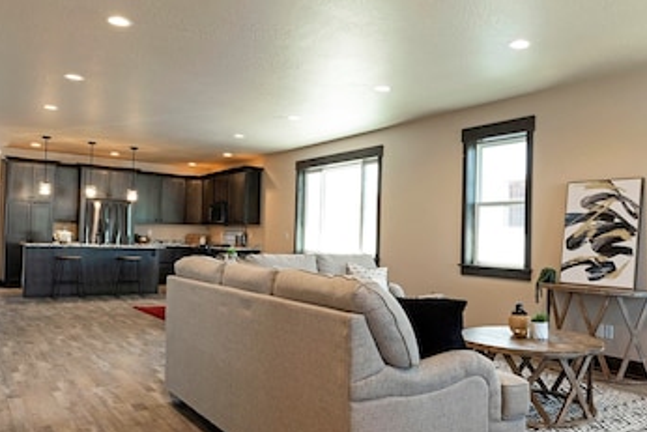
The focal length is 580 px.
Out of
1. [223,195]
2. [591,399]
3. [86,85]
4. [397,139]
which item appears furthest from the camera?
[223,195]

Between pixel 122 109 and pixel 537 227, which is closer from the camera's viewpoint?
pixel 537 227

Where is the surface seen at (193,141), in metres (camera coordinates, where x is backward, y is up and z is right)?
(-9.63, 1.18, -1.98)

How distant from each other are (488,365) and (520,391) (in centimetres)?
22

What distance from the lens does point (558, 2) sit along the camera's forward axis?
347 cm

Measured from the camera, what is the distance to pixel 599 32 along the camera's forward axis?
12.8 ft

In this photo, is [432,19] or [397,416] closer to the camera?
[397,416]

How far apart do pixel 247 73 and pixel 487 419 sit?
157 inches

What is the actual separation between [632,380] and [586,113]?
2.39 m

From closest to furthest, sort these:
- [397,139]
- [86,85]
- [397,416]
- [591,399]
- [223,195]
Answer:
[397,416] < [591,399] < [86,85] < [397,139] < [223,195]

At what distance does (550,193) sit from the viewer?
17.8ft

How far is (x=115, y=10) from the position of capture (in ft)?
13.6

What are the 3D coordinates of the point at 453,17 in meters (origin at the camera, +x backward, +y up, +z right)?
(-3.84, 1.33, 0.88)

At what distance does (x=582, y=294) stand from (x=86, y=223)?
9701 mm

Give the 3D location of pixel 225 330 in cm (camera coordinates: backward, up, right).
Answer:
(-327, -62, -51)

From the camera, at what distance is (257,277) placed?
122 inches

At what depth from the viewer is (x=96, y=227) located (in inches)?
470

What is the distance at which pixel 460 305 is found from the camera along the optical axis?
2.70 meters

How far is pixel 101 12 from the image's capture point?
420cm

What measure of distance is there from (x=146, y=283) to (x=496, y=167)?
6.83 meters

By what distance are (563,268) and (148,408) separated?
11.7 ft

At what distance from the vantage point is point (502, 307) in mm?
5904

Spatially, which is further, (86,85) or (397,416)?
(86,85)
